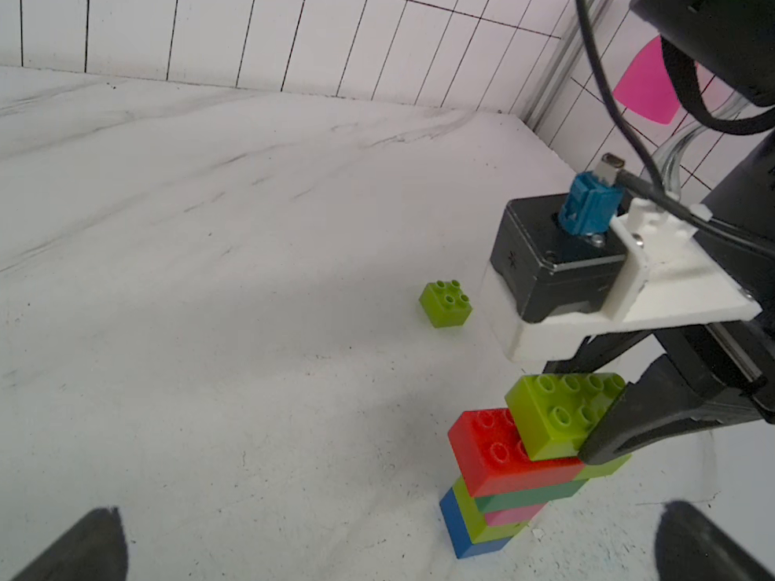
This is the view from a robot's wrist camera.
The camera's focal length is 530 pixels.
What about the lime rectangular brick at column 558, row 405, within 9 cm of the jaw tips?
nope
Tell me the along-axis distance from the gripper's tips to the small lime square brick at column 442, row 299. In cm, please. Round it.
approximately 30 cm
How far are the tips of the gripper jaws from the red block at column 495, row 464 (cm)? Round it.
approximately 17 cm
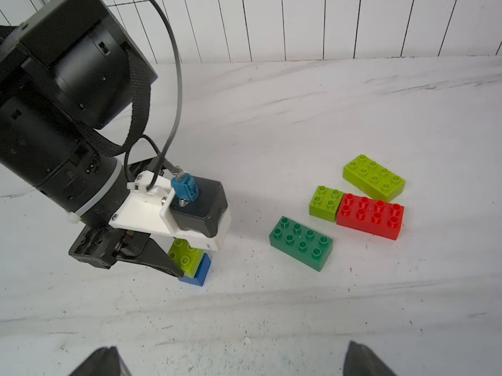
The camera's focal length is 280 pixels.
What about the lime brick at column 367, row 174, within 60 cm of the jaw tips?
yep
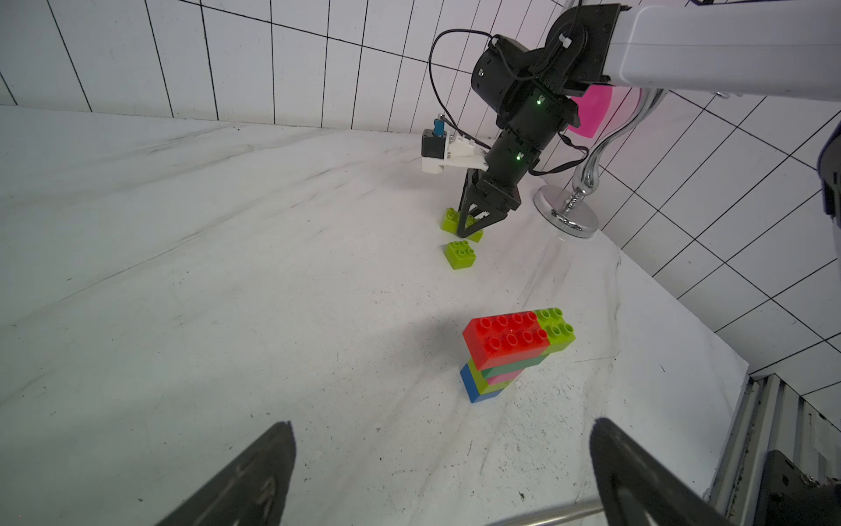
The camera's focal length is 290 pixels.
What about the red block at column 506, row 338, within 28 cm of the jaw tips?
yep
